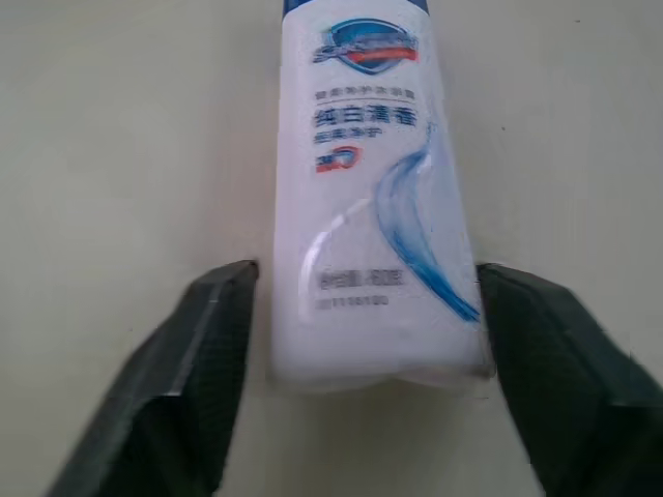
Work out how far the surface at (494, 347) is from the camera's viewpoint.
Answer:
Approximately 86 mm
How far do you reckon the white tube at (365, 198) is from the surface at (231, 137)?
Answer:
Approximately 57 mm
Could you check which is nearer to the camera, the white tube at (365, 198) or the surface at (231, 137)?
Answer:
The white tube at (365, 198)
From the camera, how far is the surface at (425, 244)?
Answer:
Approximately 84 mm
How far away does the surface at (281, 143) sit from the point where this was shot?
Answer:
Approximately 101 mm
